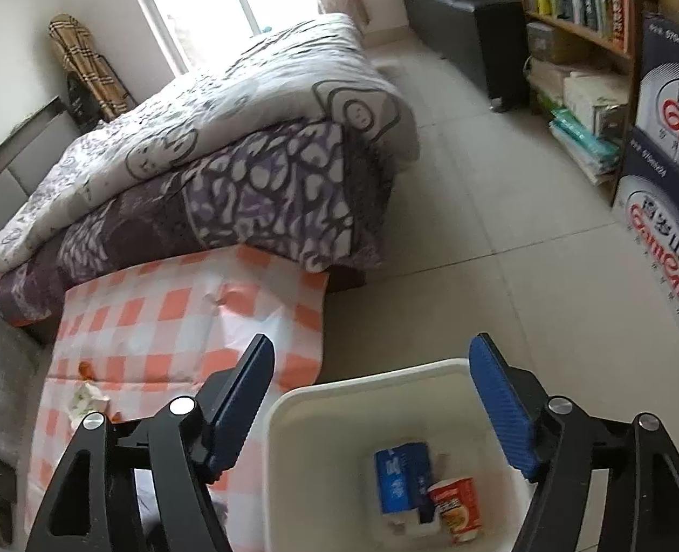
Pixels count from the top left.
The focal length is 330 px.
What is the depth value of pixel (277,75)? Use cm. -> 51.6
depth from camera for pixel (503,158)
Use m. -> 0.797
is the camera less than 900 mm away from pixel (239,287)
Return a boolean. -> True
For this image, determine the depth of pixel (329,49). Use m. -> 0.630
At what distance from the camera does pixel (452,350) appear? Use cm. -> 54.8
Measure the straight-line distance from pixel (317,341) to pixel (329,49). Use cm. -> 63.2
